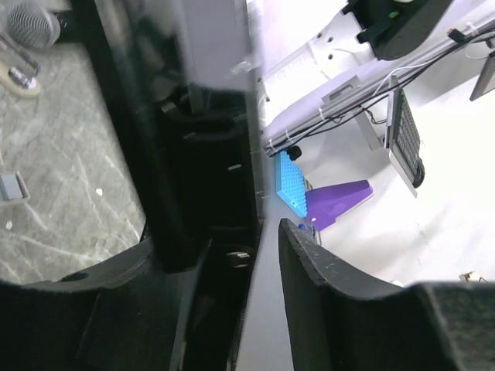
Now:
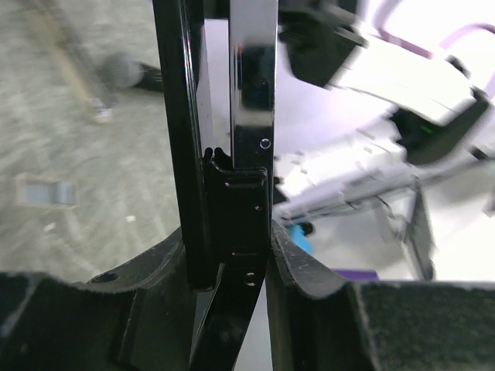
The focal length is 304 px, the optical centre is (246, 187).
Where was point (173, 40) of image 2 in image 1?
moved
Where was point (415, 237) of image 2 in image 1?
[400, 139]
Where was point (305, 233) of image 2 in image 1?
[292, 158]
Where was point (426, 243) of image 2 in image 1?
[412, 143]
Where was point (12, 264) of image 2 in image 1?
out of view
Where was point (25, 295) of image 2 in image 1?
on the gripper
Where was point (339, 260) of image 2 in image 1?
[331, 175]
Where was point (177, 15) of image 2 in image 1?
moved
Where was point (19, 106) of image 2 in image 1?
out of view
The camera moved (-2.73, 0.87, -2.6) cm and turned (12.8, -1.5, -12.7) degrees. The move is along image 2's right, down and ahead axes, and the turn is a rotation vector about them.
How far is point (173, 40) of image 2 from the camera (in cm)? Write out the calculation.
Match in image 1: it moved, so can't triangulate
Estimated depth ~ 8.4 cm
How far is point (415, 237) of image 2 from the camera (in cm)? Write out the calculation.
Match in image 1: (400, 139)
Lens distortion: small
Corrected for the turn = (400, 139) rotated by (-12.8, 1.5, 12.7) degrees = (410, 243)
Disparity in y = 243 - 237 = 6 px, too small to triangulate
Estimated depth ~ 68.8 cm
